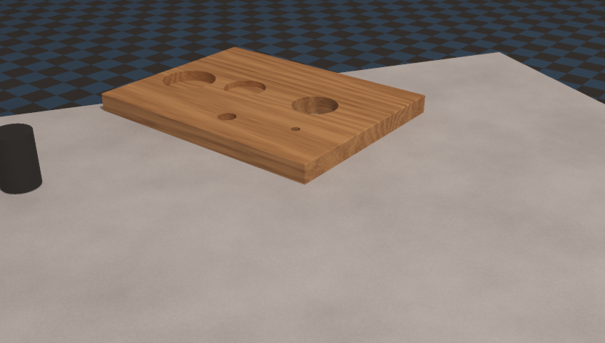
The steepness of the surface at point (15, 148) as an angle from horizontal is 90°.
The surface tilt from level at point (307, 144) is 0°.
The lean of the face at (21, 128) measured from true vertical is 90°.
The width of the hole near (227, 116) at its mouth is 1 centimeter.
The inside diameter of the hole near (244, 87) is 2 centimeters.
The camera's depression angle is 27°.
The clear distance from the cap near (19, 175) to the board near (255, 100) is 7 centimeters.
